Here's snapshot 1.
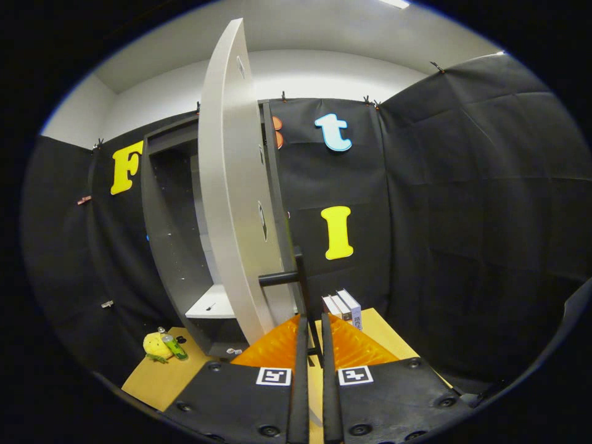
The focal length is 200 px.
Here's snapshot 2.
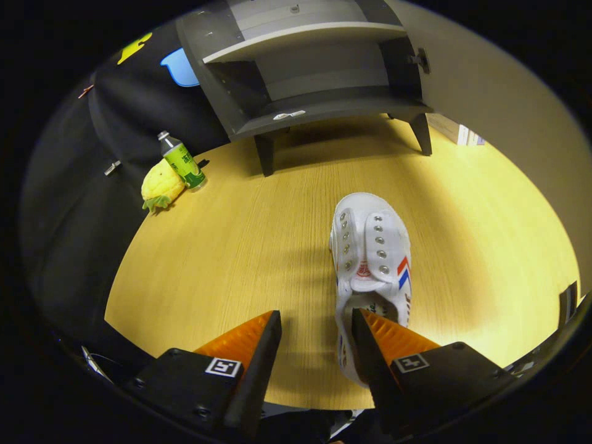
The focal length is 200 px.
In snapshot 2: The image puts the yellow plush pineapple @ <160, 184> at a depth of 457 millimetres.
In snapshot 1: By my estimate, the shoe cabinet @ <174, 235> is 571 millimetres from the camera.
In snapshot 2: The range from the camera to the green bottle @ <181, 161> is 402 millimetres.
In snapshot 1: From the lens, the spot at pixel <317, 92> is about 1090 millimetres away.
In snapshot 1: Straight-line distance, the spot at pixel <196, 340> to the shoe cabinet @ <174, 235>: 402 millimetres.
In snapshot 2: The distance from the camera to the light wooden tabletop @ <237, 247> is 284 millimetres.
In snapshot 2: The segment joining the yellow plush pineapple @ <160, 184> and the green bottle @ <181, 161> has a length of 124 millimetres.
